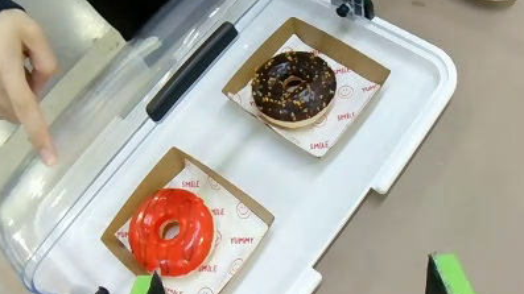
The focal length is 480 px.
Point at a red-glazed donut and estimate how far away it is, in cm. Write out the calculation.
Pixel: (177, 255)
Opposite edges: (172, 189), (172, 276)
Span in pixels = 276 − 189 = 87 px
Real span ≈ 8.9 cm
Depth = focal length × real span / span in pixels = 480 × 8.9 / 87 = 49.1 cm
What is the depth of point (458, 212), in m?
0.462
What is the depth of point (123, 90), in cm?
37.2
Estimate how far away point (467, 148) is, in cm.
48.9
